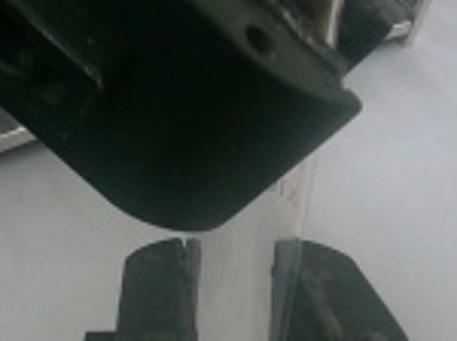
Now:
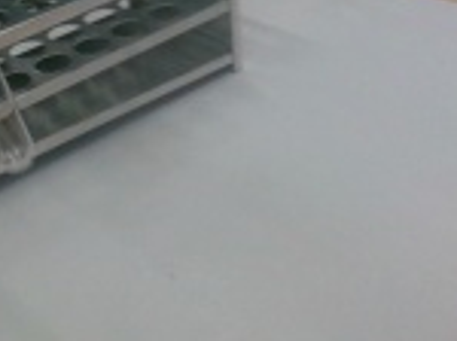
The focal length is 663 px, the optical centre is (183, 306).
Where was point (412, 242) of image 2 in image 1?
out of view
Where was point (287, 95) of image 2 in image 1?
out of view
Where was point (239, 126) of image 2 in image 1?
[409, 124]
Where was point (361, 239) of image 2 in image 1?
out of view
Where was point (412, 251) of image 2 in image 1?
out of view
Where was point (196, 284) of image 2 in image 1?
out of view
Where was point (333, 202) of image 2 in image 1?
out of view
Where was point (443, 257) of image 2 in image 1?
out of view
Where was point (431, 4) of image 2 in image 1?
out of view
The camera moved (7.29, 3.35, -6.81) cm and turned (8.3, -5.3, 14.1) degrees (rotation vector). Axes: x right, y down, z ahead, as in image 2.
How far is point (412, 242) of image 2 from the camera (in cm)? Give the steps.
Match in image 1: out of view, so can't triangulate
Depth by eye ≈ 26.8 cm
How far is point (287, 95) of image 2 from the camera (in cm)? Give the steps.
Match in image 1: out of view, so can't triangulate
Depth by eye ≈ 35.5 cm
